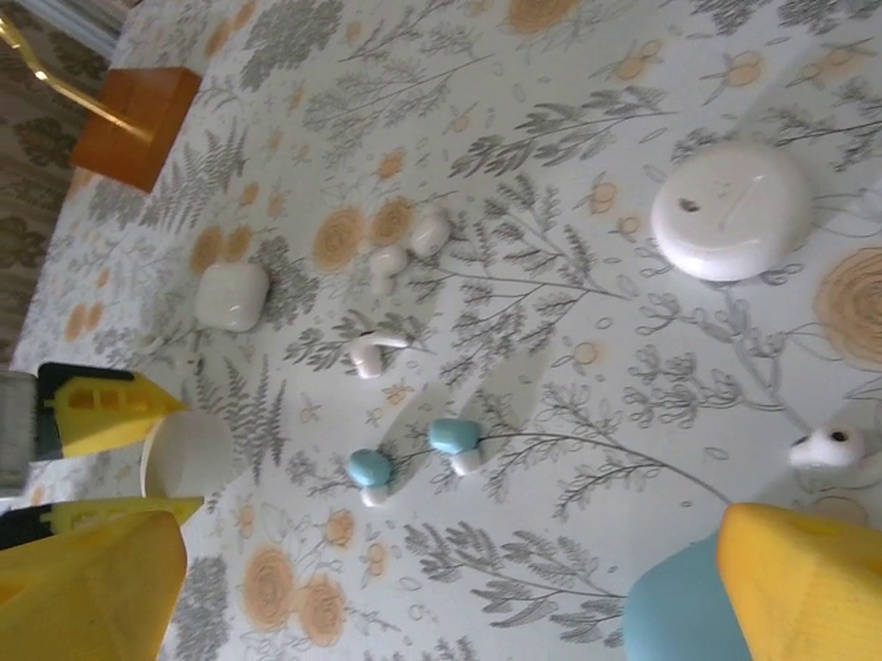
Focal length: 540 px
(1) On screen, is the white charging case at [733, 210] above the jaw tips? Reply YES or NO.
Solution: YES
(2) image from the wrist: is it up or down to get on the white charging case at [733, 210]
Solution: Up
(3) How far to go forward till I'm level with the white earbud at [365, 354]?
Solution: 167 mm
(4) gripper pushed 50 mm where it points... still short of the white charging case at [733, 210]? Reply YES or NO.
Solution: YES
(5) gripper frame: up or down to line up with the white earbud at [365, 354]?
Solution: Down
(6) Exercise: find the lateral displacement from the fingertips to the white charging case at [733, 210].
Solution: Right 94 mm
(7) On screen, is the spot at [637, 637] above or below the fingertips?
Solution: Below
